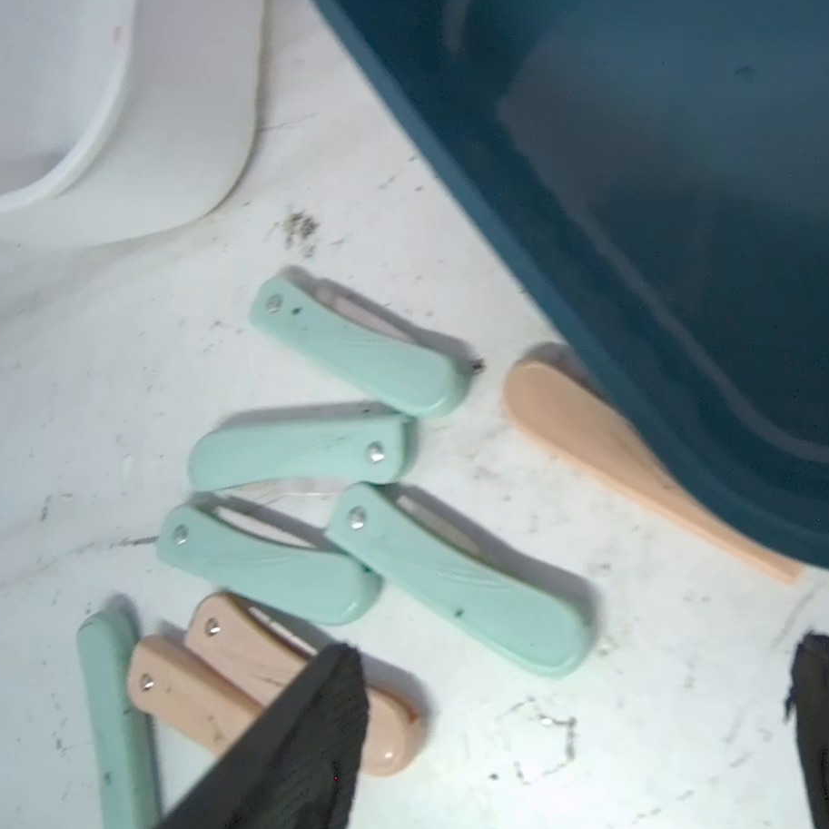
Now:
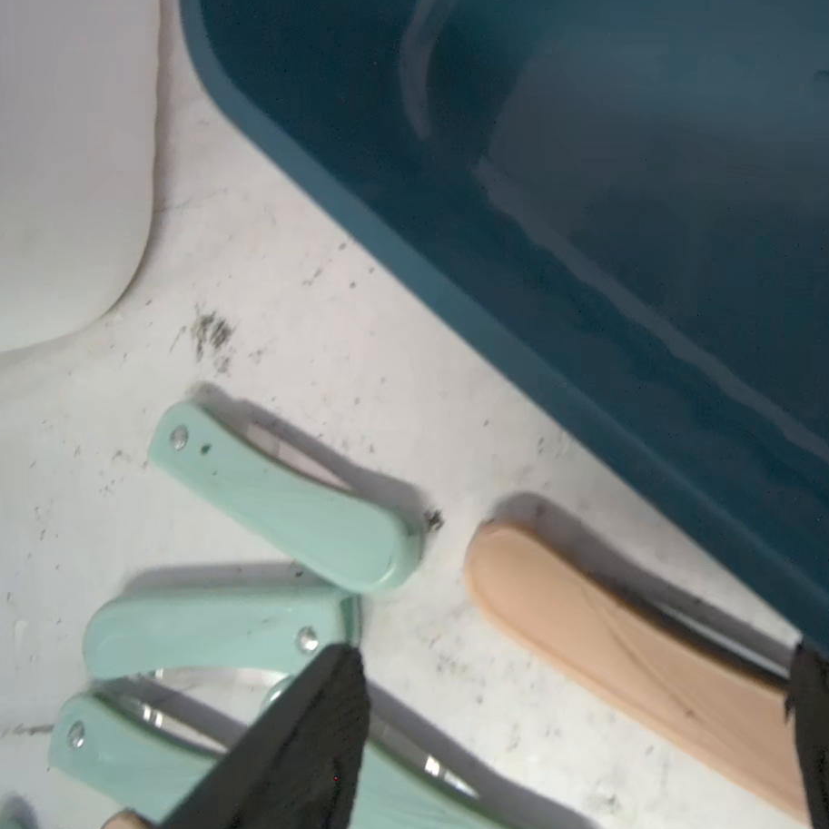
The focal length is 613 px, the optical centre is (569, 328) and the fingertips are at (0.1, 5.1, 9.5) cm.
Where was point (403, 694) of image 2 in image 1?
[447, 497]
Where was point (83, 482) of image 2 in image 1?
[186, 346]
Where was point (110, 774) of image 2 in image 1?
[209, 561]
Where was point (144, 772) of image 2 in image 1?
[239, 557]
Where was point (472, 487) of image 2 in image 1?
[509, 340]
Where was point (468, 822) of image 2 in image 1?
[496, 577]
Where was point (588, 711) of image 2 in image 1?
[591, 502]
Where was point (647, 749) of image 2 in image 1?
[635, 527]
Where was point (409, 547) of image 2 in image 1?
[459, 384]
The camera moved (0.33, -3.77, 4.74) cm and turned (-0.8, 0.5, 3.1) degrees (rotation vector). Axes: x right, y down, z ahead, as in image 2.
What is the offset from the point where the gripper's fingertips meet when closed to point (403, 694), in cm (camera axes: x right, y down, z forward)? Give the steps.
In image 1: (447, 497)
Lens distortion: small
Corrected for the turn = (447, 497) rotated by (0.8, -0.5, -3.1) degrees = (451, 495)
Parallax in y = 495 - 694 = -199 px
Pixels from centre = 495 - 328 = 167 px
Depth = (focal length · move down - pixels from centre · move ahead) / parallax = (613 · (-3.77) - 167 · 4.74) / (-199) = (-2311.01 - 791.58) / (-199) = -3102.59 / (-199) = 15.6 cm
Right of the camera ≈ -4.2 cm
Down from the camera ≈ 8.7 cm
From the fingertips = (right, down, depth) - fingertips = (-4.2, 8.7, 15.6) - (0.1, 5.1, 9.5) = (-4.3, 3.6, 6.1) cm
Would the fingertips close on that exact spot? no
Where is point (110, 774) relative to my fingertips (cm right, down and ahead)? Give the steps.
In image 1: (209, 561)
Lens distortion: small
Corrected for the turn = (209, 561) rotated by (0.8, -0.5, -3.1) degrees = (217, 572)
Parallax in y = 572 - 774 = -202 px
Pixels from centre = 572 - 328 = 244 px
Depth = (focal length · move down - pixels from centre · move ahead) / parallax = (613 · (-3.77) - 244 · 4.74) / (-202) = (-2311.01 - 1156.56) / (-202) = -3467.57 / (-202) = 17.2 cm
Right of the camera ≈ -12.9 cm
Down from the camera ≈ 11.7 cm
From the fingertips = (right, down, depth) - fingertips = (-12.9, 11.7, 17.2) - (0.1, 5.1, 9.5) = (-13.0, 6.6, 7.7) cm
Would the fingertips close on that exact spot? no
